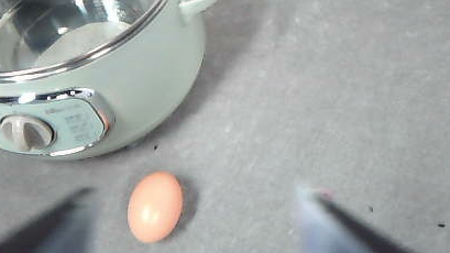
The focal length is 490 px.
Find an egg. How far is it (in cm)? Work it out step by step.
Pixel: (156, 197)
Edges: (155, 173), (155, 241)
Size in the image = 241 - 173 = 68 px
Real size ≈ 5.4 cm
Depth = focal length * real size / size in the image = 490 * 5.4 / 68 = 38.9 cm
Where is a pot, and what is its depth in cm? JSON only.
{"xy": [51, 11], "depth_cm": 51.1}
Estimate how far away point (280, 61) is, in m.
0.50
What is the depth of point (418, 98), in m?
0.45
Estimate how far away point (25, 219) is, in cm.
43.5
